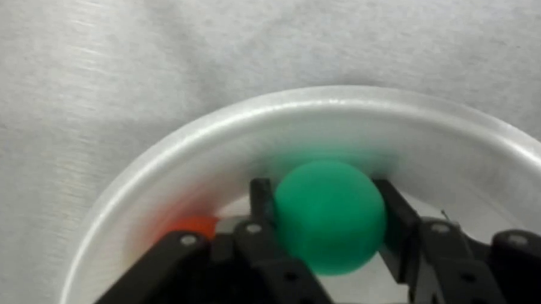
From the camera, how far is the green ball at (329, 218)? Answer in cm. Its depth is about 14.3 centimetres.
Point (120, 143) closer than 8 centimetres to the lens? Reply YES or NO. NO.
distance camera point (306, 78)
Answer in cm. Its depth is about 17.0 centimetres.
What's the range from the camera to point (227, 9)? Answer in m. 0.164 metres, roughly.
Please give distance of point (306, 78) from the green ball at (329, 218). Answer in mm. Best guess: 56 millimetres.
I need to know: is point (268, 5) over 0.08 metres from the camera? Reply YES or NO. YES.
